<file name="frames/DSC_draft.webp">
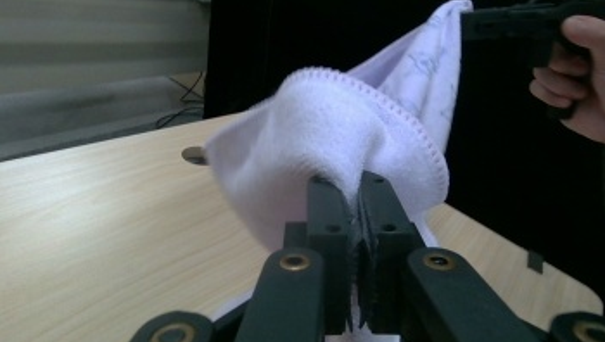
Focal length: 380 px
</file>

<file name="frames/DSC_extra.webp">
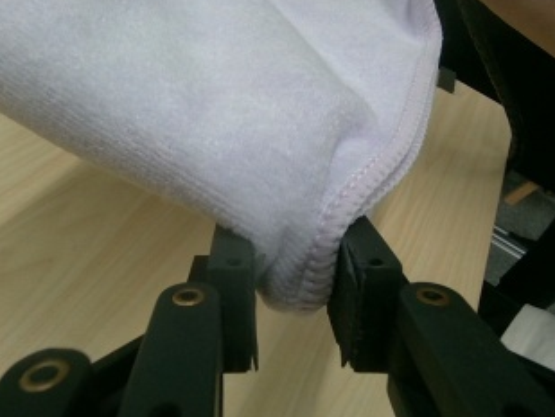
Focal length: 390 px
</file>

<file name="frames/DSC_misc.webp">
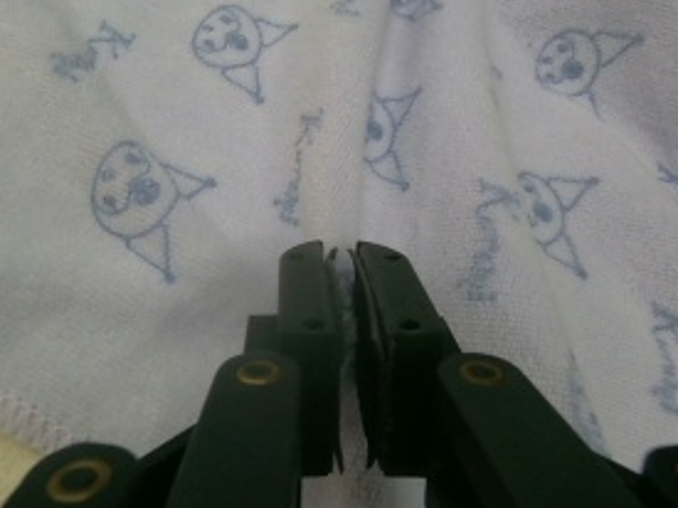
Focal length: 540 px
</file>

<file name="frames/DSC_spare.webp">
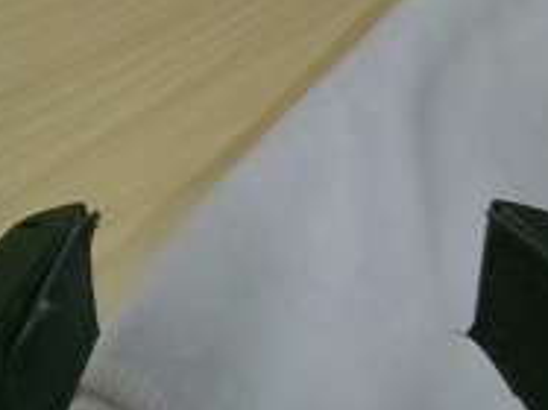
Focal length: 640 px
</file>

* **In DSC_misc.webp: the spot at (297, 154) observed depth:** 16 cm.
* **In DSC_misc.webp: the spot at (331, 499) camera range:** 11 cm.
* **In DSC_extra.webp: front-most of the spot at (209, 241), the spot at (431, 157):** The spot at (209, 241).
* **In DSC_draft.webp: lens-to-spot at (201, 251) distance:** 38 cm.
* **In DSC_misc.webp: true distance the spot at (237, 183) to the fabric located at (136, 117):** 4 cm.
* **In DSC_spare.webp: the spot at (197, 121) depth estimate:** 22 cm.
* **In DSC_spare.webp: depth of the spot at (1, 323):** 7 cm.
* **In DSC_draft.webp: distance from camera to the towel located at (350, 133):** 12 cm.
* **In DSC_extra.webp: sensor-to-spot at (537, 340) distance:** 34 cm.
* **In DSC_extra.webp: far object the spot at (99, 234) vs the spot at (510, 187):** The spot at (510, 187).
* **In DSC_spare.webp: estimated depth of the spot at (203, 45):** 24 cm.
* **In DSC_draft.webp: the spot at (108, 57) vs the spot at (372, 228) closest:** The spot at (372, 228).
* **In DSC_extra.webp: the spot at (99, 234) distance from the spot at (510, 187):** 152 cm.
